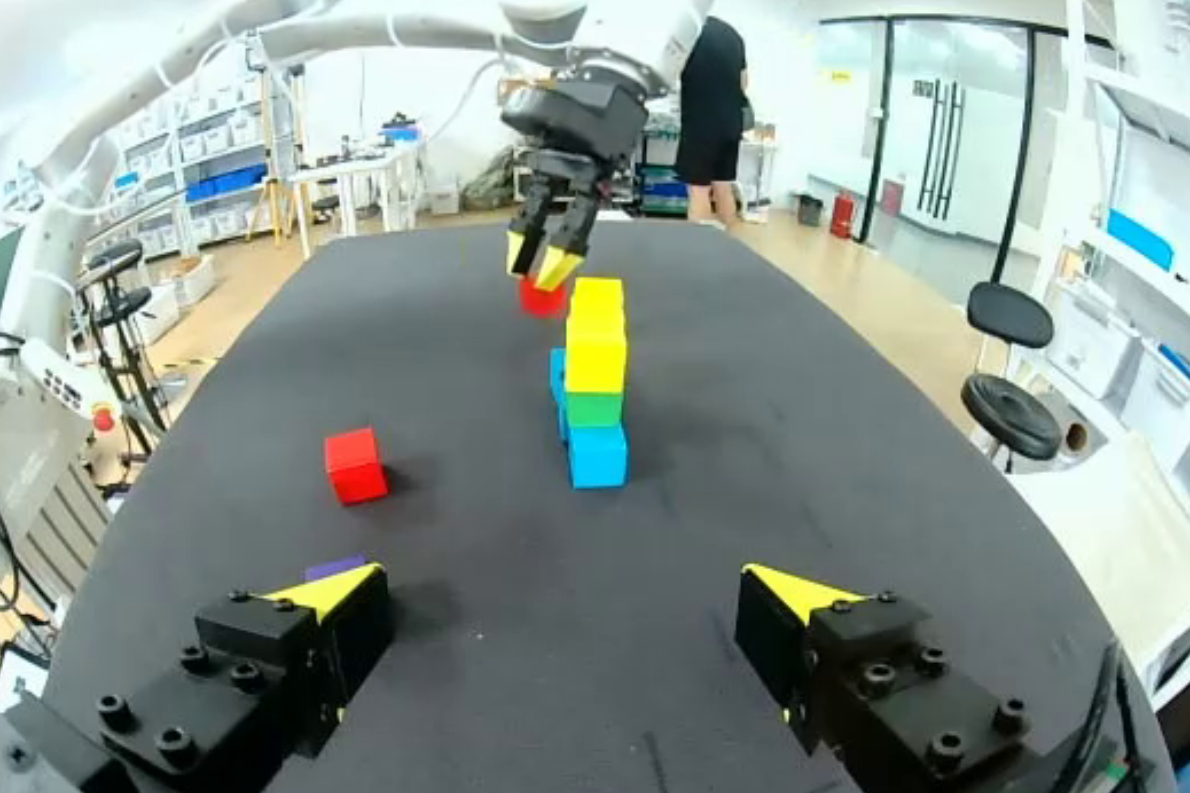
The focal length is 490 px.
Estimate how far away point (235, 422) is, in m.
0.31
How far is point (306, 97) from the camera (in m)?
3.15
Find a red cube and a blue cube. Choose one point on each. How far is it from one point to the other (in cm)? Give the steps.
Red cube: at (354, 466), depth ≈ 24.6 cm
Blue cube: at (599, 448), depth ≈ 27.0 cm
Offset across the image ≈ 13.6 cm
Depth offset = 27.0 - 24.6 = 2.4 cm
Total distance = sqrt(offset across the image^2 + depth offset^2) = sqrt(13.6^2 + 2.4^2) = 13.8 cm
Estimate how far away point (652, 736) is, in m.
0.16
